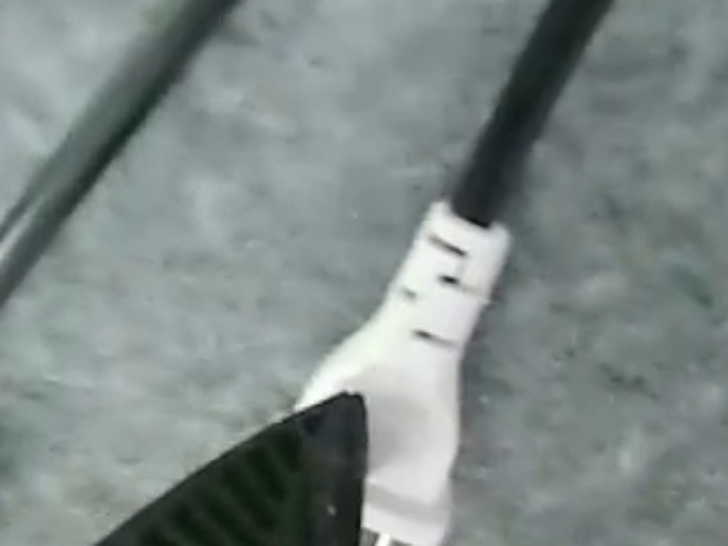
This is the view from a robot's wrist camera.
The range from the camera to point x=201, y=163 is 119 millimeters.
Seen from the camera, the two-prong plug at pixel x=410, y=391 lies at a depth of 123 millimeters.
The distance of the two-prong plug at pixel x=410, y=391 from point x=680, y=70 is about 47 millimeters.
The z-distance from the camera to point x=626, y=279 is 120 millimeters.
